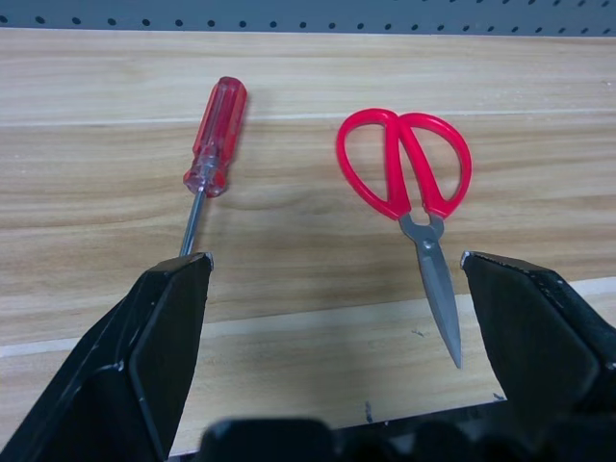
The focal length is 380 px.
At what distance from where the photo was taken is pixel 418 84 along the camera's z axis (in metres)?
0.288

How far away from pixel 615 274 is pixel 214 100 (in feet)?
0.844

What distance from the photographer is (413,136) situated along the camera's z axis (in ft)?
0.802

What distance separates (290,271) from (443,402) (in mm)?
95

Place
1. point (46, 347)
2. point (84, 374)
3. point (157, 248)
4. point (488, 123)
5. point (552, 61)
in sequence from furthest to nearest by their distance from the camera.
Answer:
point (552, 61), point (488, 123), point (157, 248), point (46, 347), point (84, 374)

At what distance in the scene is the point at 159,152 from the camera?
0.747ft

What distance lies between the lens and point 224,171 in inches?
8.50

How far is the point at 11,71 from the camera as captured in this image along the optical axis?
9.73 inches

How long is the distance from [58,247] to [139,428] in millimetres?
163

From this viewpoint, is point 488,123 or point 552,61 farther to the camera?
point 552,61

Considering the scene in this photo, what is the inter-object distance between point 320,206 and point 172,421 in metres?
0.160

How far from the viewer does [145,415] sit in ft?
0.211

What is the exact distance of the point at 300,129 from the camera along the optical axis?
0.819 ft

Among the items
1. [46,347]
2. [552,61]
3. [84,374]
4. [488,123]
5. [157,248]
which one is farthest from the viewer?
[552,61]

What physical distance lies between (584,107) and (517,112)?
0.196 ft

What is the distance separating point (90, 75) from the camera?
0.254 meters

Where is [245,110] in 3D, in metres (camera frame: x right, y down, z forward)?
(-0.042, -0.082, 0.254)

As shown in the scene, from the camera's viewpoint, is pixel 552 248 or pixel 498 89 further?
pixel 498 89

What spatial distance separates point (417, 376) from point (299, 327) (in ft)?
0.197

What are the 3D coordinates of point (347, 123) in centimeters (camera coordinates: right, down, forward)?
(2.6, -7.1, 24.6)

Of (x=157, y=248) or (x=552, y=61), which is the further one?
(x=552, y=61)

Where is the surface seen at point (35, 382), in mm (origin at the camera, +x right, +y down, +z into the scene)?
(-117, 64, 160)

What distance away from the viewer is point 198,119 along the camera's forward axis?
243mm
